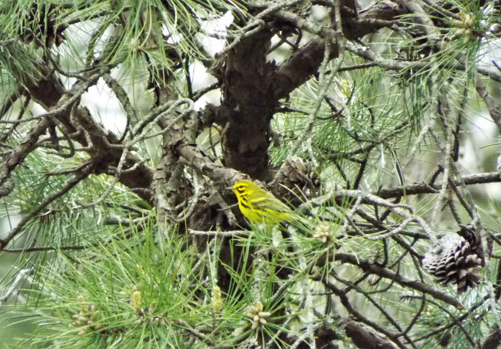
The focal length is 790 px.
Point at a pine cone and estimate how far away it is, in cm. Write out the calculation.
Location: (454, 263)
Edges: (433, 247), (478, 281)
Size in pixels = √((478 − 433)² + (281 − 247)²) = 56 px
Actual size ≈ 6.1 cm
Depth = focal length × actual size / size in pixels = 790 × 6.1 / 56 = 86.1 cm
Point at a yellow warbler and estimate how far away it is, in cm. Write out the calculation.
Location: (260, 204)
Edges: (232, 187), (301, 220)
Size in pixels = √((301 − 232)² + (220 − 187)²) = 76 px
Actual size ≈ 10.0 cm
Depth = focal length × actual size / size in pixels = 790 × 10.0 / 76 = 103.9 cm
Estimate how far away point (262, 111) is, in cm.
125.5
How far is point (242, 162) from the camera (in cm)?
130.9
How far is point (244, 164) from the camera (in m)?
1.313
